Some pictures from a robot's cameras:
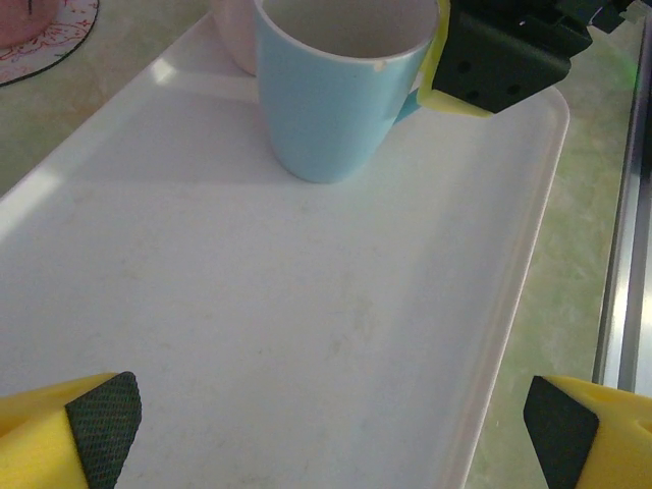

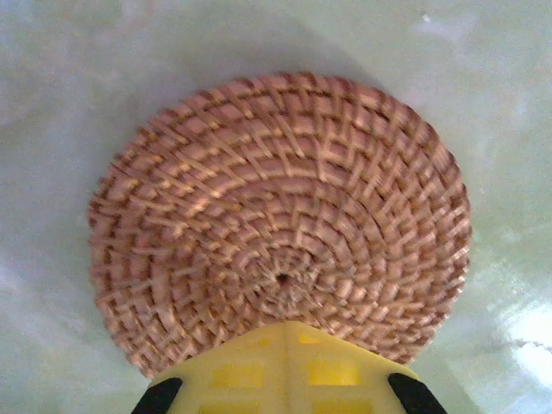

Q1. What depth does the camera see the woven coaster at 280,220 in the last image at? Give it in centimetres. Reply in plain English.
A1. It's roughly 8.9 cm from the lens.

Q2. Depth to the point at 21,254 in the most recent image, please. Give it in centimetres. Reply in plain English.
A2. Somewhere near 8.8 cm.

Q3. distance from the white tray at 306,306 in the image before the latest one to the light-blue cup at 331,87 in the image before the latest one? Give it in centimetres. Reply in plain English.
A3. Looks like 11.2 cm.

